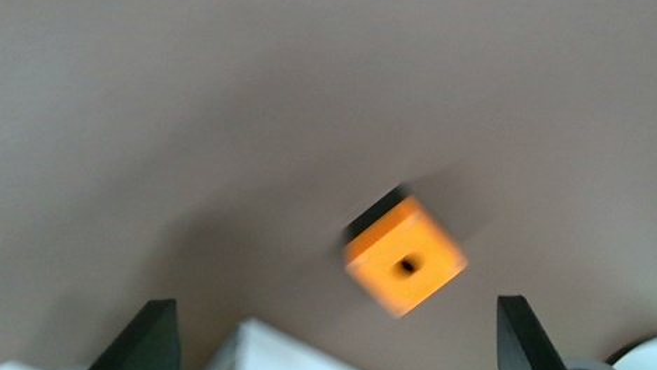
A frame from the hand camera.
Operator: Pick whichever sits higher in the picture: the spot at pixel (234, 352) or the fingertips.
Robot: the fingertips
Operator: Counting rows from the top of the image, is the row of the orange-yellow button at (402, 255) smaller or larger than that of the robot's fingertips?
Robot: smaller
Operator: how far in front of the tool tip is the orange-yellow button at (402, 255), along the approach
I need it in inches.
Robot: 12.2
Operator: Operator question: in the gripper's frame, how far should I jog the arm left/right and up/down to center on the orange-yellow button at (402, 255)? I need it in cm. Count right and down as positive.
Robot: (4.0, 10.7)
